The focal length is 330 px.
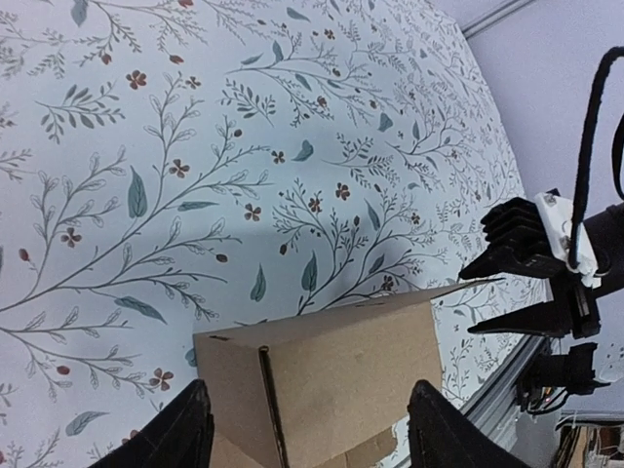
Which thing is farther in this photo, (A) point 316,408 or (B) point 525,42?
(B) point 525,42

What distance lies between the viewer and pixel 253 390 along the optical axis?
12.6 centimetres

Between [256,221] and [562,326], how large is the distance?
223 millimetres

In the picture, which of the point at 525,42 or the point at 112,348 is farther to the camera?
the point at 525,42

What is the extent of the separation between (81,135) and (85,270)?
89mm

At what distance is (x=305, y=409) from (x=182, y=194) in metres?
0.16

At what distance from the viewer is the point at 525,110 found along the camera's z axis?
62.9 cm

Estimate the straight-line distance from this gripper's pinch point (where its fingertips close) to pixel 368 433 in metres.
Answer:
0.07

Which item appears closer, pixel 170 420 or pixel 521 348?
pixel 170 420

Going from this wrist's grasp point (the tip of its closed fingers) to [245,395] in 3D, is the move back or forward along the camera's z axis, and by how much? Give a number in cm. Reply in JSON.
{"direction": "forward", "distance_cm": 4.0}

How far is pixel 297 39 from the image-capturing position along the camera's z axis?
1.024 ft

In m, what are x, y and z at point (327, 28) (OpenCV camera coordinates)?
(0.021, -0.237, 0.346)

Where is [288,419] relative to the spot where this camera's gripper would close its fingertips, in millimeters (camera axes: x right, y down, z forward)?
(-9, 23, 24)

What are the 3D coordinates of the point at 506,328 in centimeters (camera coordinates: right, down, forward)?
(13.6, 6.9, 19.6)

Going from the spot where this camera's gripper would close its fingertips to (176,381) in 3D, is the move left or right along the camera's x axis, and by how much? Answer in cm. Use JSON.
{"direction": "left", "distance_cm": 8.4}

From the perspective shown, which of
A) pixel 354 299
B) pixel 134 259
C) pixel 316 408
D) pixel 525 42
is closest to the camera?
pixel 316 408

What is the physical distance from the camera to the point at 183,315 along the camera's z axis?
0.648 feet

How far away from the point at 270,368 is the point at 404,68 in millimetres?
439

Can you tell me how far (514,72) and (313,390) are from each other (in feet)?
2.72

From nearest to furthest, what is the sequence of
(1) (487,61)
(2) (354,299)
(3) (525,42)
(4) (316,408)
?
(4) (316,408)
(2) (354,299)
(3) (525,42)
(1) (487,61)

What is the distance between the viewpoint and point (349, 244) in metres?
0.29

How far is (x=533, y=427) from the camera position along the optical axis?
46.9cm

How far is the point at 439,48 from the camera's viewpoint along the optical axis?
0.53m

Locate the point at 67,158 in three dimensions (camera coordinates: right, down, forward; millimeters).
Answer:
(-155, -45, 172)

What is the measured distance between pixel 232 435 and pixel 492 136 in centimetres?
64.7

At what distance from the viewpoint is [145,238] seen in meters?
0.19

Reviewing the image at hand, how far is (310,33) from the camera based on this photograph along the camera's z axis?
1.069 feet
